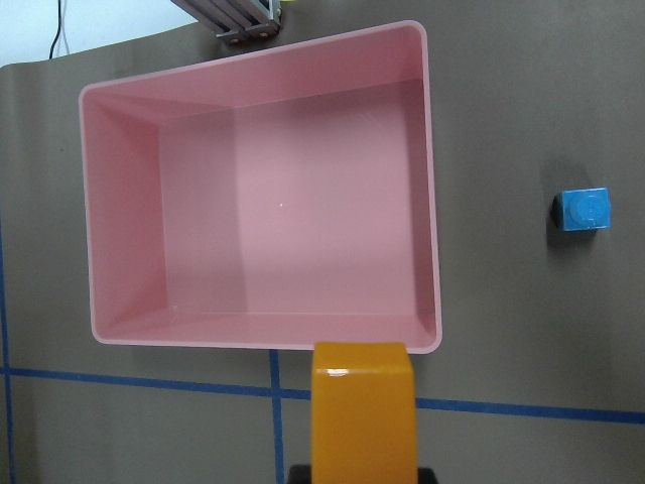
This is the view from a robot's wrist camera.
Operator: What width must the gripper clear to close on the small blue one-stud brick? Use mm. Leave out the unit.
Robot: 42
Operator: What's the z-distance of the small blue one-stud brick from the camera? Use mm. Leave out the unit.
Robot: 343
